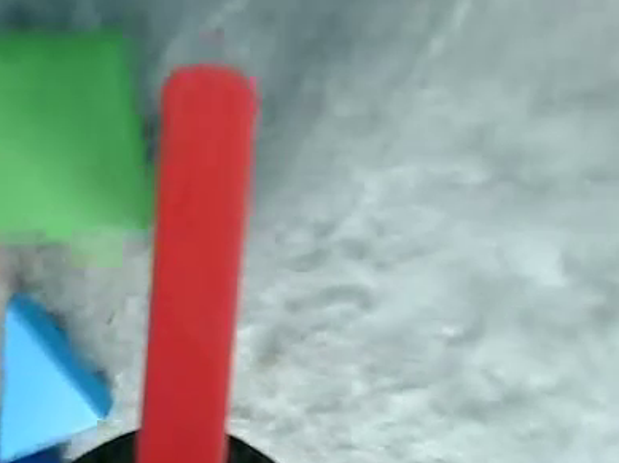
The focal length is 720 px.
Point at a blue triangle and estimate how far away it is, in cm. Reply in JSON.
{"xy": [56, 398], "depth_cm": 15.9}
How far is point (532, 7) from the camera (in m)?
0.112
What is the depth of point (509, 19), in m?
0.113
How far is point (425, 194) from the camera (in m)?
0.131
